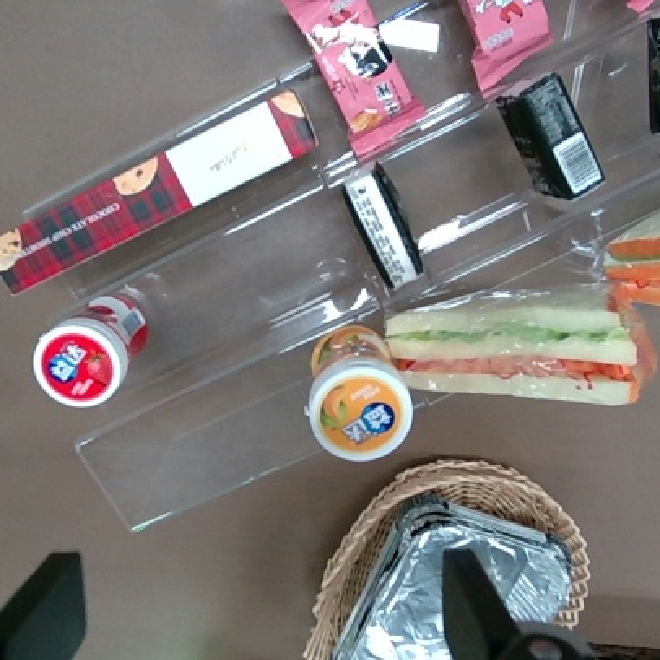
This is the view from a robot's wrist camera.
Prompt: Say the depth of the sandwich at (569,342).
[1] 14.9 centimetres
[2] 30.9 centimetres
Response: [2]

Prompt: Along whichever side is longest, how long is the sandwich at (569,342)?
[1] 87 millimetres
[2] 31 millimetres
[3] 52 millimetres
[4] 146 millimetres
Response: [4]

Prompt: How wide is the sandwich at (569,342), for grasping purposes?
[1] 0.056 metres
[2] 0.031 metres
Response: [1]

